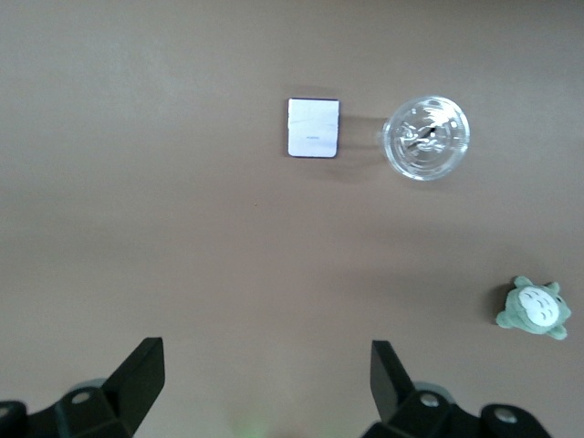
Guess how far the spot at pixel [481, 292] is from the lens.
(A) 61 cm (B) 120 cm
A

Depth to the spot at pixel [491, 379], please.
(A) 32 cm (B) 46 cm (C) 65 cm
C

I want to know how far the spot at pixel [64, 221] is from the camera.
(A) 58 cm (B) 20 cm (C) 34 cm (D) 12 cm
A

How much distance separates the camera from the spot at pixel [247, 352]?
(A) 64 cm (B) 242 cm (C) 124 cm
A

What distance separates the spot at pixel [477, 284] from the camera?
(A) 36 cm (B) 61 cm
B

